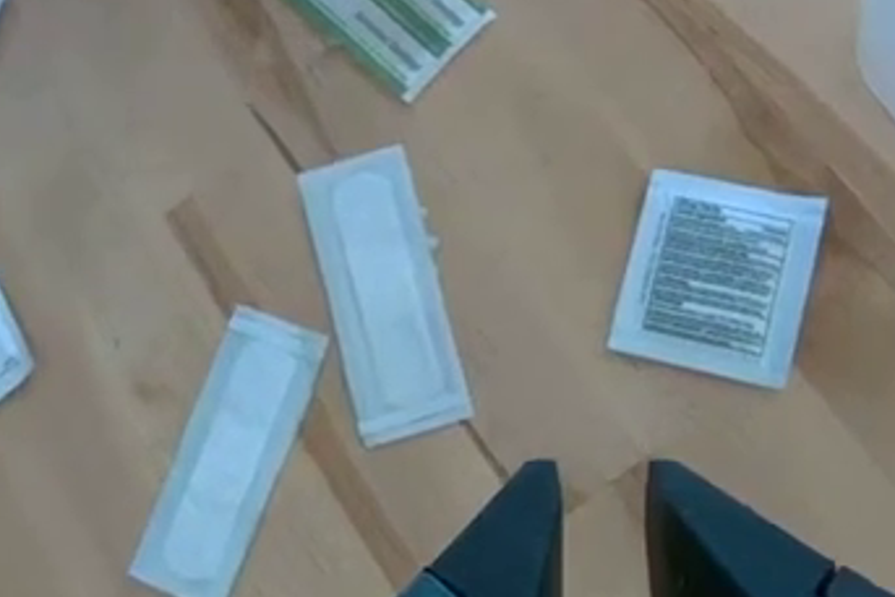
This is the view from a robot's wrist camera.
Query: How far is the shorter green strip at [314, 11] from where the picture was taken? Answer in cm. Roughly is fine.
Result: Roughly 28 cm from the viewpoint.
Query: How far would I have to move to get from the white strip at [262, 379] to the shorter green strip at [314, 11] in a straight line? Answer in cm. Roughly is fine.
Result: About 12 cm.
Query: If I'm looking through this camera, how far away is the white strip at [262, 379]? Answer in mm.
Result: 262 mm from the camera.
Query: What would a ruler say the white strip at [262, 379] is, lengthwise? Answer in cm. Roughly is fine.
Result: I make the white strip at [262, 379] about 9 cm.
